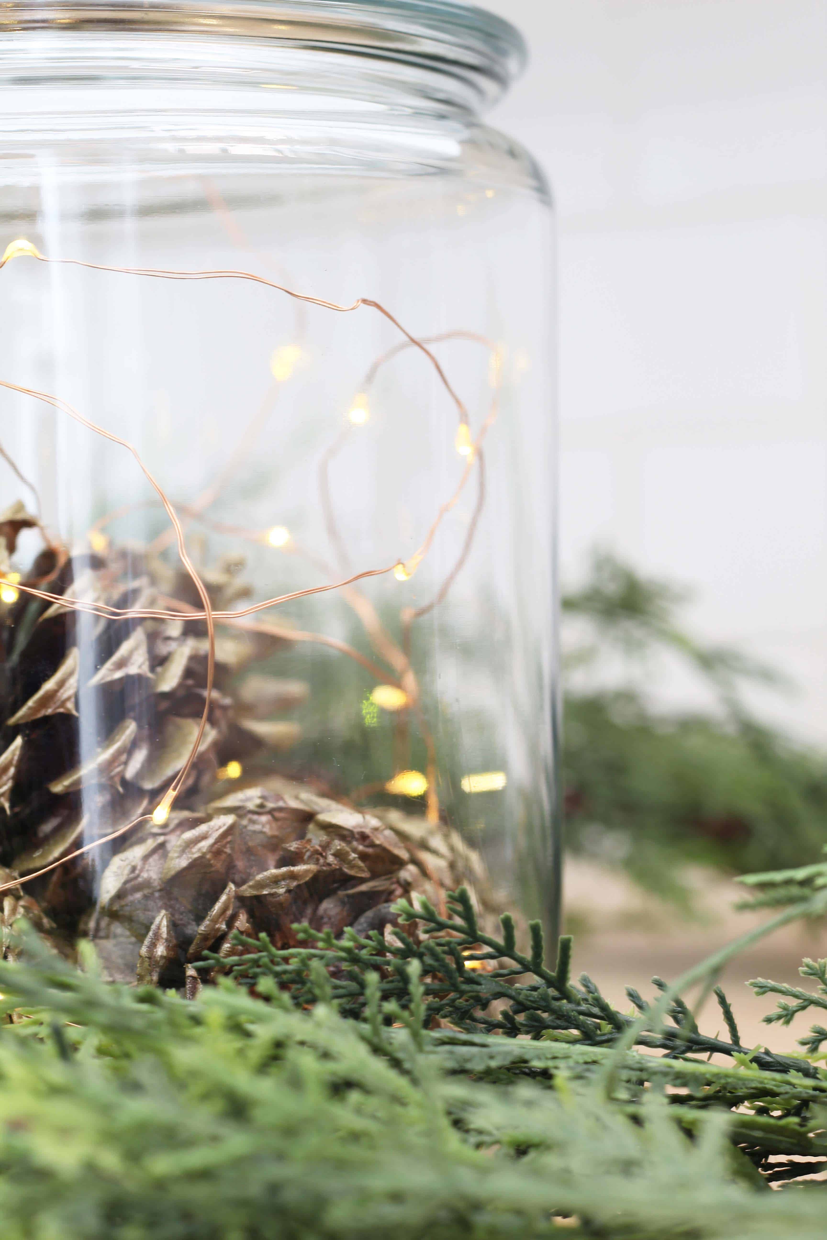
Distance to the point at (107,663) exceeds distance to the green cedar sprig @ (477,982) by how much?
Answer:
58 mm
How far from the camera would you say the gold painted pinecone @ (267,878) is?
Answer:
331 mm
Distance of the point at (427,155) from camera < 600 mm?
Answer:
Yes
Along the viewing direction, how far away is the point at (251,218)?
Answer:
371 mm
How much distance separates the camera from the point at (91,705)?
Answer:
346 mm
